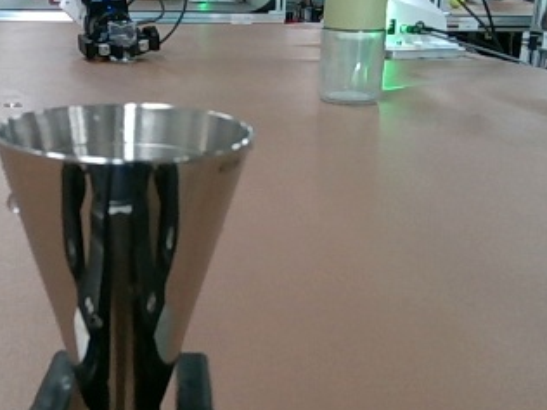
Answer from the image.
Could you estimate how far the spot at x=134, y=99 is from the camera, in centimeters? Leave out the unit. 74.7
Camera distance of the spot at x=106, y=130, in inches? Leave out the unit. 5.5
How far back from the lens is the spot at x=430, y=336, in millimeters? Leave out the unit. 295
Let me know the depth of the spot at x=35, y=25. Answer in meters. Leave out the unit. 1.666
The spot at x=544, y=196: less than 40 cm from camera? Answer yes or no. no
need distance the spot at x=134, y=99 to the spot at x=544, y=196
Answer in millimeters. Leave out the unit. 442
